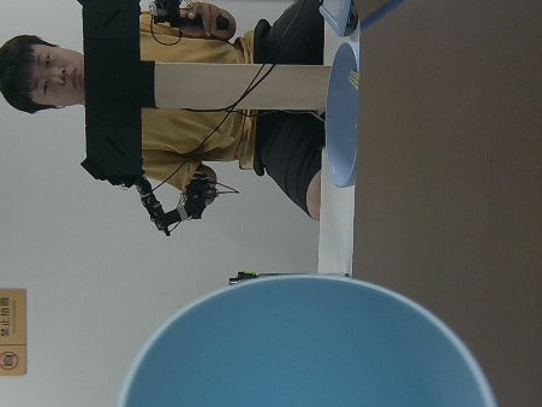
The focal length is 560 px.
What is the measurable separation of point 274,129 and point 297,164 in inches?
7.43

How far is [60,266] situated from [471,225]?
2372 millimetres

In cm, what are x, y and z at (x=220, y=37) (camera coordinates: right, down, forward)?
(-14.2, -46.3, 156.7)

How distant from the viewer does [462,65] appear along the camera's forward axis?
0.41m

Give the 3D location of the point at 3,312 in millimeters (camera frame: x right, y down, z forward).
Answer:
(-1190, 483, 2461)

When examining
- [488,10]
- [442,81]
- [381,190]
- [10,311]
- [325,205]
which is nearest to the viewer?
[488,10]

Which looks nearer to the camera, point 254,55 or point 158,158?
point 254,55

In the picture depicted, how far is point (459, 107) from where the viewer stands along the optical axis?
16.13 inches

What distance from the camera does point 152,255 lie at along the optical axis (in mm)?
2537

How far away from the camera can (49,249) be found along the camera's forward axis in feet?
8.12

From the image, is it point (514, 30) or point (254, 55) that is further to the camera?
point (254, 55)

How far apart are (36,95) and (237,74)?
0.81 meters

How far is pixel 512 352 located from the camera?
339 mm

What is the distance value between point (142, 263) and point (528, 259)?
234.0cm

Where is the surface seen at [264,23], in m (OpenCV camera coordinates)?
(-0.018, -0.545, 1.696)

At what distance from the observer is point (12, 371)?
2.48 meters

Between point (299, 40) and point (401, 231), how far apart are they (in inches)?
41.09

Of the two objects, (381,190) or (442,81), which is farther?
(381,190)

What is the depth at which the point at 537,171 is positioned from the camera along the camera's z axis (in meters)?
0.32

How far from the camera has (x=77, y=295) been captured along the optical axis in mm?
2504

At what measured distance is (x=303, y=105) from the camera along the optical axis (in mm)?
1266

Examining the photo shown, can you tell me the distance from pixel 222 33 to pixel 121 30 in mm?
399

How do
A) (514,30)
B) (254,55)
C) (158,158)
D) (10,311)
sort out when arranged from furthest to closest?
(10,311) → (158,158) → (254,55) → (514,30)
